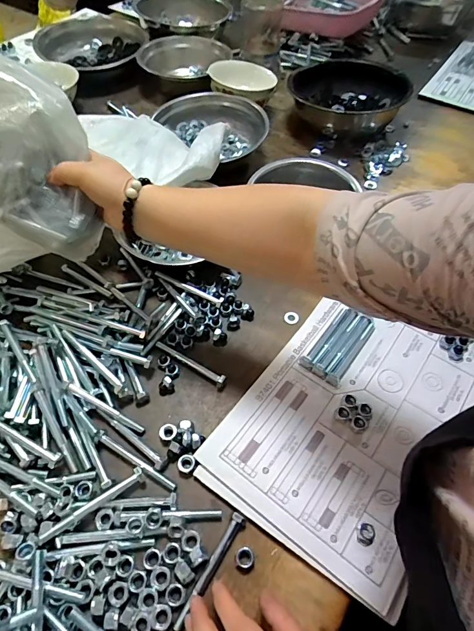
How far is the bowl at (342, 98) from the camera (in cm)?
78.3
